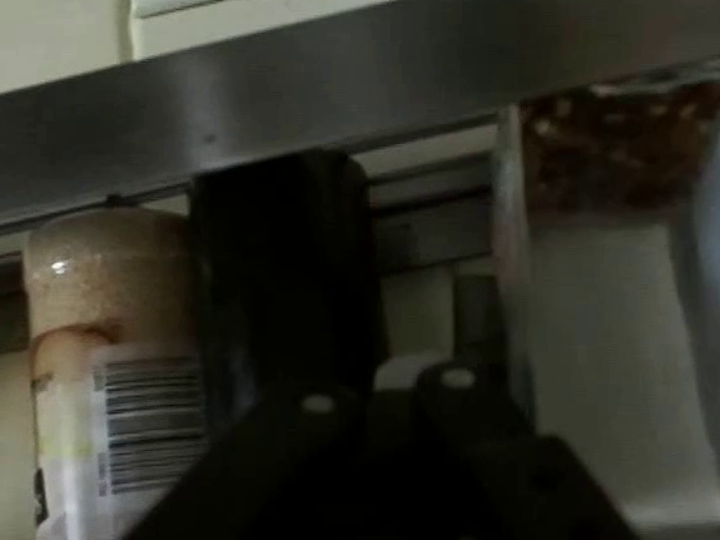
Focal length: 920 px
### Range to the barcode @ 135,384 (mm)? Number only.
205

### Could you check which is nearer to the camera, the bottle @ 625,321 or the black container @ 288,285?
bottle

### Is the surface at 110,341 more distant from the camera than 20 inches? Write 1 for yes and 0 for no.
0

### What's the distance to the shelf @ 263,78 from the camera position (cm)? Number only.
17

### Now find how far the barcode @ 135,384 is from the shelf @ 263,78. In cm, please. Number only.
8

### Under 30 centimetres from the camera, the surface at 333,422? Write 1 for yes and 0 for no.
1

